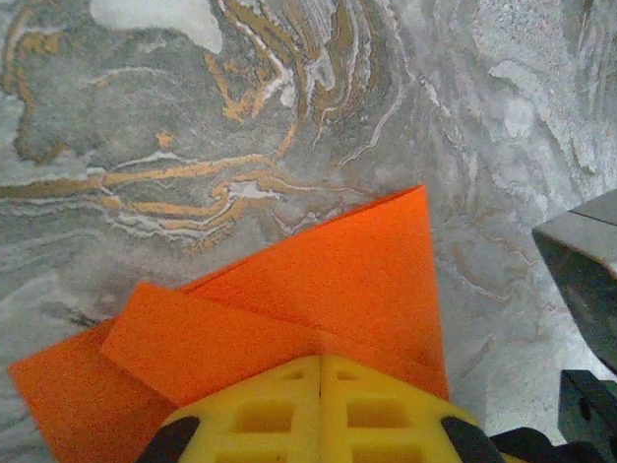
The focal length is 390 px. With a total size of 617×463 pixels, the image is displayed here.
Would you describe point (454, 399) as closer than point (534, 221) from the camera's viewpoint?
Yes

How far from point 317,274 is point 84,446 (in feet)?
0.18

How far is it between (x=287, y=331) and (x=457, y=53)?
0.316 feet

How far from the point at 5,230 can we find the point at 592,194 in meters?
0.25

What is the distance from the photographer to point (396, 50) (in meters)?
0.10

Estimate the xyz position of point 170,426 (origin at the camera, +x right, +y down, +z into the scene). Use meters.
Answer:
(-0.022, 0.031, 0.062)

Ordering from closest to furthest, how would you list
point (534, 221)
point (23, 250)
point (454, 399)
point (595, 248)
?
1. point (23, 250)
2. point (595, 248)
3. point (454, 399)
4. point (534, 221)

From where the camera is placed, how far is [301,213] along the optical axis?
3.44 inches

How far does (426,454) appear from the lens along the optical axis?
0.181 feet

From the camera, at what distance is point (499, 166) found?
0.459 feet

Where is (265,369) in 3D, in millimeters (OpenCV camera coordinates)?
(-9, 30, 83)

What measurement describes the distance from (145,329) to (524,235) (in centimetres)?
15.0

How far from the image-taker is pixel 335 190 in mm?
93

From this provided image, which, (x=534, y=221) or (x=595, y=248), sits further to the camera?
(x=534, y=221)

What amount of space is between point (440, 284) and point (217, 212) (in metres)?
0.08

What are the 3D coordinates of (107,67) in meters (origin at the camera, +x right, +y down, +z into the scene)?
(-0.032, -0.026, 0.061)

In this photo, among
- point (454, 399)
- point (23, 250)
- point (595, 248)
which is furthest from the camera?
point (454, 399)

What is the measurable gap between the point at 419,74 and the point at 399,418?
8.8 cm

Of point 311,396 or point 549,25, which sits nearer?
point 311,396

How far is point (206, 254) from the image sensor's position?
0.244ft

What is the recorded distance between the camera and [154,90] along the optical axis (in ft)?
0.21

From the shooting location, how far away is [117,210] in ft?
0.21

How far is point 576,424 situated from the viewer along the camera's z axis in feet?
0.40
